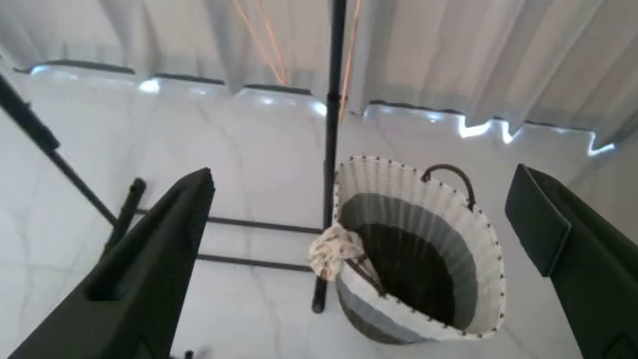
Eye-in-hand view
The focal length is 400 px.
How much farther off is point [78, 65] than point [42, 260]? Roughly is fine. Use a full sentence.
Answer:
How much farther point [78, 65] is than point [42, 260] from the camera: 0.5 m.
Guess how far point [235, 328] is from the lens. Roughly is fine. Tell me briefly.
Answer:
Point [235, 328] lies at roughly 1.2 m from the camera.
What's the distance from my viewpoint to point [213, 256]? Roughly is fine. Tell me briefly.
Answer:
The z-distance from the camera to point [213, 256] is 1.4 m.
How far does the camera sit from point [192, 150]? Roughly is fine. Use a full sentence.
Answer:
The estimated depth of point [192, 150] from the camera is 1.6 m.
What's the distance from my viewpoint to point [412, 287]? Roughly is fine. Tell me briefly.
Answer:
The z-distance from the camera to point [412, 287] is 1.2 m.
Estimate depth: point [488, 207]. Roughly is fine. Tell me briefly.
Answer:
The depth at point [488, 207] is 1.5 m.
Point [235, 328] is how far from point [42, 260]? Roughly is fine. Use a full sentence.
Answer:
In the real scene, point [42, 260] and point [235, 328] are separated by 0.7 m, point to point.
